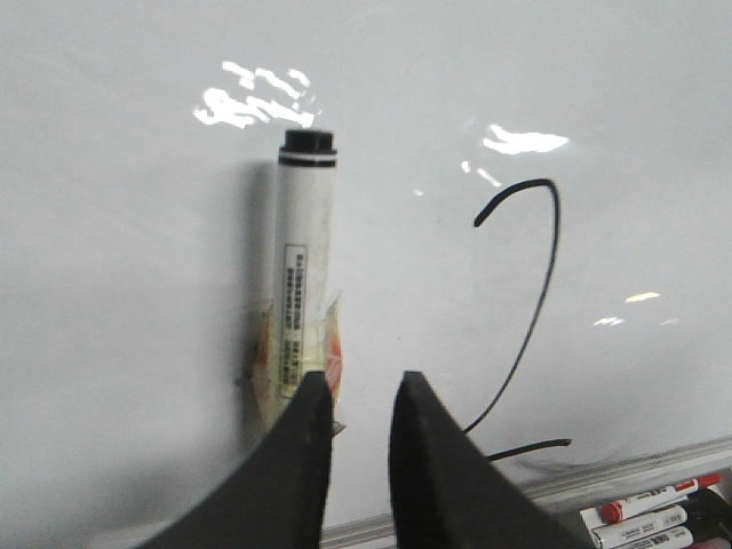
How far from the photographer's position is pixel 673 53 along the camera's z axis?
0.221 m

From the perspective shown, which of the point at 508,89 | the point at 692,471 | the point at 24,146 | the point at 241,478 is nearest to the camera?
the point at 241,478

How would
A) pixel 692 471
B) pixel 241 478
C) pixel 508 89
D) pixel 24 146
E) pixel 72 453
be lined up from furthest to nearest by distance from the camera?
pixel 692 471, pixel 508 89, pixel 72 453, pixel 24 146, pixel 241 478

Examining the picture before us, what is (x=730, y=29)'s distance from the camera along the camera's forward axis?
23.0 cm

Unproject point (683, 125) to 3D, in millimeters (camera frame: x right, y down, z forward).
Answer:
(131, -52, 236)

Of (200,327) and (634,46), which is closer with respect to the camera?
(200,327)

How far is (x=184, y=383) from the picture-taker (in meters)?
0.171

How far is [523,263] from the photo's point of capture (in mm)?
220

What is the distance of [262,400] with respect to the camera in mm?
172

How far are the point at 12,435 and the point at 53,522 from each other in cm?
3.2

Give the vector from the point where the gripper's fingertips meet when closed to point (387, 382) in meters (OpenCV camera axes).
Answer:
(0.008, 0.015, 0.090)

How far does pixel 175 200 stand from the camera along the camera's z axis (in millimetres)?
155

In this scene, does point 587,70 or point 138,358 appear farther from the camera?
point 587,70

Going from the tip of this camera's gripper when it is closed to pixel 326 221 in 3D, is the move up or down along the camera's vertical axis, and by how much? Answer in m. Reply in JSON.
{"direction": "up", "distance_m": 0.041}

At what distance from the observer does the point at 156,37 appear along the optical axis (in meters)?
0.142

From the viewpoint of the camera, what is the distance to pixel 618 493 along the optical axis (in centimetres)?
28.1

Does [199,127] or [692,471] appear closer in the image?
[199,127]

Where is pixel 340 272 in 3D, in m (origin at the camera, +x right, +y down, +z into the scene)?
(-0.009, 0.007, 0.185)

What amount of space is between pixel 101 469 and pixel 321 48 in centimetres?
13.9

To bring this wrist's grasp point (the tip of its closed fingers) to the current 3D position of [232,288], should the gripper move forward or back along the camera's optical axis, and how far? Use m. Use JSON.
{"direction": "forward", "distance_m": 0.053}

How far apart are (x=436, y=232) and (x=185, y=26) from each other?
101 millimetres

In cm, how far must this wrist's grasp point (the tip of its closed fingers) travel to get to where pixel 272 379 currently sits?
5.5

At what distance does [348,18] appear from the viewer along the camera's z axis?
162mm

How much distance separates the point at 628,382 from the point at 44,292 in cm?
24.7

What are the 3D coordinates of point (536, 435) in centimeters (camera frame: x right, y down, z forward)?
(7.5, 8.1, 25.1)

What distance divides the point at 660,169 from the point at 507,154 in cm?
8.1

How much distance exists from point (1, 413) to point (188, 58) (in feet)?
0.349
